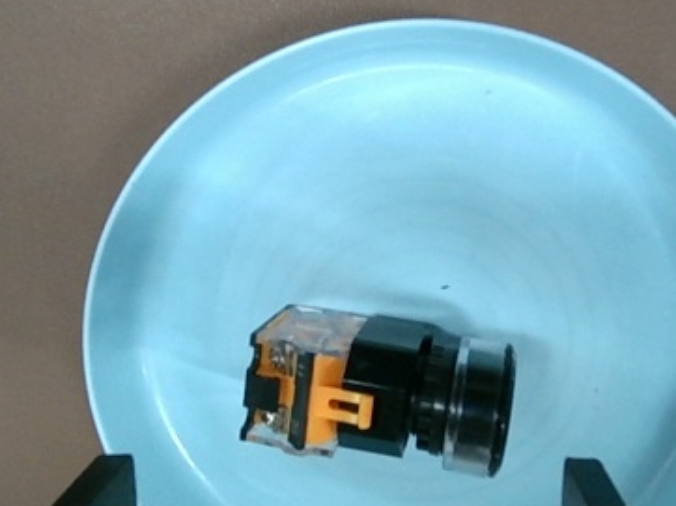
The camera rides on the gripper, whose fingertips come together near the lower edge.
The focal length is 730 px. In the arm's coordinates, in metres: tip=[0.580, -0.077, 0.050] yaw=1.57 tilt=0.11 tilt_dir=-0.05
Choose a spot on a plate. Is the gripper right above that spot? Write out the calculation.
Plate: pixel (426, 178)
Where the gripper would land: (354, 452)
Error right in the image ≈ 0.020 m
Error up in the image ≈ 0.066 m
Image right, in the arm's axes = (cos(yaw), sin(yaw)) = (cos(1.57), sin(1.57)) = (0.001, 1.000)
Image up, in the arm's axes = (-sin(yaw), cos(yaw)) = (-1.000, 0.001)
Move = error right × image right + error up × image up = 0.020 × (0.001, 1.000) + 0.066 × (-1.000, 0.001) = (-0.066, 0.020) m
Goal = tip + move = (0.580, -0.077) + (-0.066, 0.020) = (0.514, -0.057) m
Length of the move = √((-0.066)² + 0.020²) = 0.069 m
Lined up (within 0.02 m)? 0.069 ≥ 0.02, so no
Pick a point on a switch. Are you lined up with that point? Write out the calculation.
Switch: pixel (380, 396)
Where the gripper would land: (354, 452)
Error right in the image ≈ 0.007 m
Error up in the image ≈ 0.017 m
Image right, in the arm's axes = (cos(yaw), sin(yaw)) = (cos(1.57), sin(1.57)) = (0.001, 1.000)
Image up, in the arm's axes = (-sin(yaw), cos(yaw)) = (-1.000, 0.001)
Move = error right × image right + error up × image up = 0.007 × (0.001, 1.000) + 0.017 × (-1.000, 0.001) = (-0.017, 0.007) m
Goal = tip + move = (0.580, -0.077) + (-0.017, 0.007) = (0.563, -0.070) m
Length of the move = √((-0.017)² + 0.007²) = 0.018 m
Lined up (within 0.02 m)? 0.018 < 0.02, so yes
